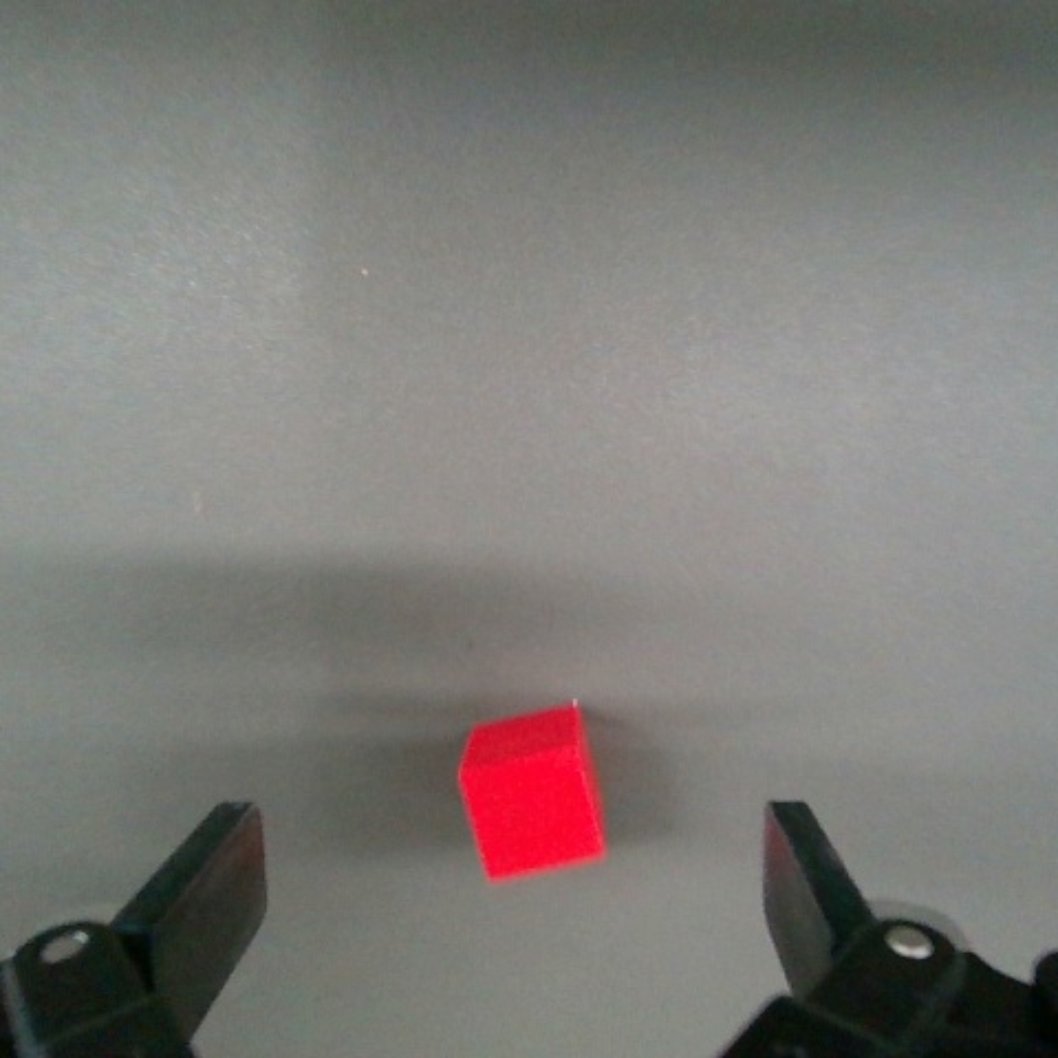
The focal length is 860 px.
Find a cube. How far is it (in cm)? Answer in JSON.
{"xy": [532, 796], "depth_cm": 22.8}
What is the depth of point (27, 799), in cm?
27.1
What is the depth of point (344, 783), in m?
0.269
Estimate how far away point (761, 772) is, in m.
0.268
